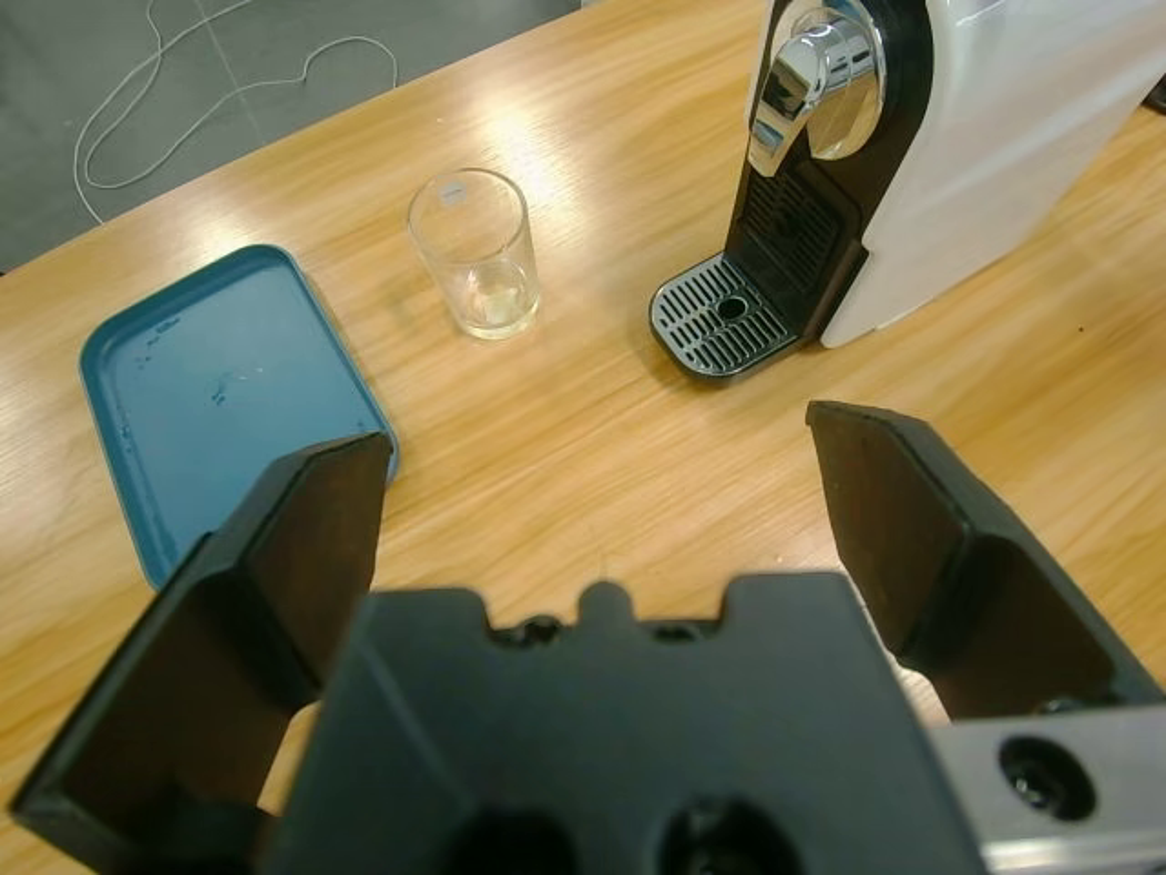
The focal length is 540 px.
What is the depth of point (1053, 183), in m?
0.310
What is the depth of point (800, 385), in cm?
36.3
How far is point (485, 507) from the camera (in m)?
0.345
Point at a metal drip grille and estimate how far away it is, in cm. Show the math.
Position in the image: (715, 323)
Opposite edges: (672, 351), (756, 293)
Apparent size = √((756 - 672)² + (351 - 293)²) = 102 px
True size ≈ 7.0 cm
Depth = focal length × true size / apparent size = 540 × 7.0 / 102 = 37.1 cm
